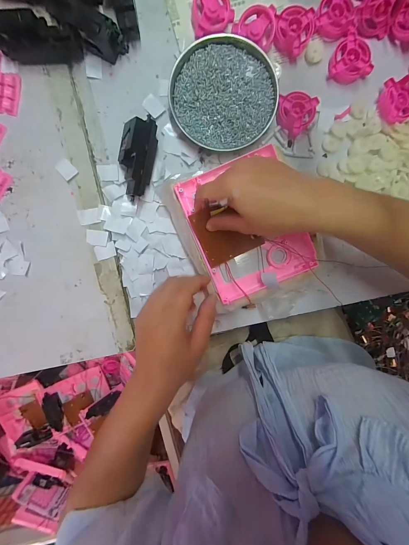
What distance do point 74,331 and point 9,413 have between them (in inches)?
21.42

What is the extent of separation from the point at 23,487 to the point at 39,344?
70.3 cm

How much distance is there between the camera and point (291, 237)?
0.317 meters

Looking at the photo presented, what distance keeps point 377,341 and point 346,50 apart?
0.693 meters

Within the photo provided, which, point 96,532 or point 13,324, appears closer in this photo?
point 96,532

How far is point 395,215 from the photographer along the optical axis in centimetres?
21.3

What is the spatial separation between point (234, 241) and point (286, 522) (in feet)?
0.846

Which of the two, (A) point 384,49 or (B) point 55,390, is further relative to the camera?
(B) point 55,390

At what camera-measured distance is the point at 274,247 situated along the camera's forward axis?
0.325 meters

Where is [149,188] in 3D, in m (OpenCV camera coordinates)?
(-0.076, -0.115, 0.340)

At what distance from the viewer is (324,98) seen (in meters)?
0.339

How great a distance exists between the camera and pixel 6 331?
14.13 inches

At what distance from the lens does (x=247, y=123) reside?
0.323 meters

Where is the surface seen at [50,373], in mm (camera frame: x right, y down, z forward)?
(-427, 279, 684)

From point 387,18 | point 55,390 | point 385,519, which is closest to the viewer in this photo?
point 385,519

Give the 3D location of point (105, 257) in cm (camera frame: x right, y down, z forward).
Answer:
(-13.7, -2.0, 34.0)

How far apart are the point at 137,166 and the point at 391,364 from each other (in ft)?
2.702

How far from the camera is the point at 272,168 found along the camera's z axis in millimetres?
238

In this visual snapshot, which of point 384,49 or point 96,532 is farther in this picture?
point 384,49

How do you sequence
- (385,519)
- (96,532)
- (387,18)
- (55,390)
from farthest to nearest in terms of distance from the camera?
(55,390)
(387,18)
(96,532)
(385,519)

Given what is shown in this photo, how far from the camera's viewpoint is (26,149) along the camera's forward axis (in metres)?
0.333

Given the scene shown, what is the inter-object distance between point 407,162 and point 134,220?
384 millimetres

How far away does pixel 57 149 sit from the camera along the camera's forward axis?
33.2 centimetres
